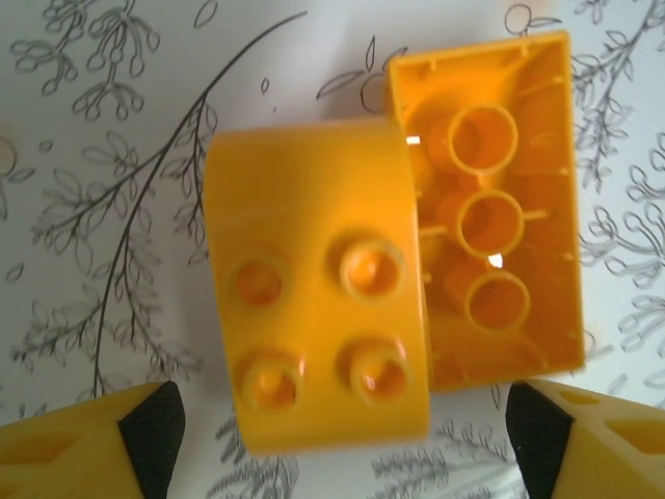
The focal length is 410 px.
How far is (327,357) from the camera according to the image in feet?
0.203

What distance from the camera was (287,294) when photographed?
2.39 inches

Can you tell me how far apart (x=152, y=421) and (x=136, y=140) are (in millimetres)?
62

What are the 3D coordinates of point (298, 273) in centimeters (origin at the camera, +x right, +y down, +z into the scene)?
(-0.6, 0.4, 6.0)

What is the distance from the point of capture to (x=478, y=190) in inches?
3.08

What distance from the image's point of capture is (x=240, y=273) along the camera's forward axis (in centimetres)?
6.1

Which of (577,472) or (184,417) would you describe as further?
(184,417)

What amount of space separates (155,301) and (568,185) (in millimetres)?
95

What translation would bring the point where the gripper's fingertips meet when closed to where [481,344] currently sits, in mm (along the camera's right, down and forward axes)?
(28, -15, -10)

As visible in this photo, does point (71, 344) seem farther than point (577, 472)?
Yes

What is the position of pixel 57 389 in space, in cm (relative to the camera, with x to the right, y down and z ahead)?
(-7.3, 3.6, 10.4)

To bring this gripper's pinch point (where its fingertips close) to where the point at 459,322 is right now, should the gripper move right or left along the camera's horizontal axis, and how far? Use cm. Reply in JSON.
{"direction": "right", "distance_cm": 2.4}

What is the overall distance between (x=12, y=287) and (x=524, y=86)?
0.126 meters

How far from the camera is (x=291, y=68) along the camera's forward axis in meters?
0.091

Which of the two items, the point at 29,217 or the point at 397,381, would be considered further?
the point at 29,217

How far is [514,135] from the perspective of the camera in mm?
75

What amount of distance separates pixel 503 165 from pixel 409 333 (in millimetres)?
38

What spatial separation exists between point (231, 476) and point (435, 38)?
0.400 ft

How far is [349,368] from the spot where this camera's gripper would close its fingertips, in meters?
0.036

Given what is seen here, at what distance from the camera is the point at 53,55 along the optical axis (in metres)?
0.090

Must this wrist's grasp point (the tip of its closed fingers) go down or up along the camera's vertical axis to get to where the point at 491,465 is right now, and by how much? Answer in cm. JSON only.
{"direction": "down", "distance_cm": 2.5}

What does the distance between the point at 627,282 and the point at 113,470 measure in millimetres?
119

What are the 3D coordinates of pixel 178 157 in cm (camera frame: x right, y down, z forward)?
(-3.7, -2.2, 9.4)

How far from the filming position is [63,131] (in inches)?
3.64

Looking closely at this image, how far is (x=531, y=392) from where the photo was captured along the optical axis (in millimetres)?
82
